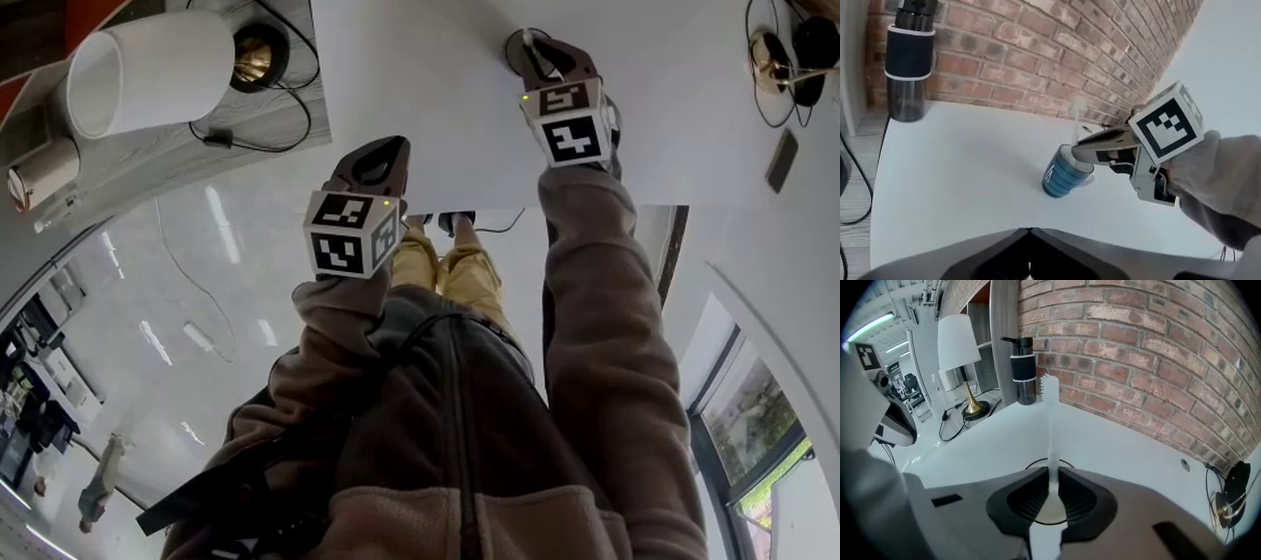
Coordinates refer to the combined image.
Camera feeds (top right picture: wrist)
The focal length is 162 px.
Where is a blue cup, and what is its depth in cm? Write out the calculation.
Location: (1062, 174)
Edge pixels: (1050, 161), (1078, 187)
Size in pixels = sqrt((1078 - 1050)^2 + (187 - 161)^2) = 38 px
True size ≈ 6.9 cm
Depth = focal length * true size / size in pixels = 162 * 6.9 / 38 = 29.4 cm
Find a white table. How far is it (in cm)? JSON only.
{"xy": [945, 191], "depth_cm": 23.9}
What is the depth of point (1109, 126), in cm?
95.1
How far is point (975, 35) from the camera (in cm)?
34.6
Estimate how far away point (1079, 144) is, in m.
0.273
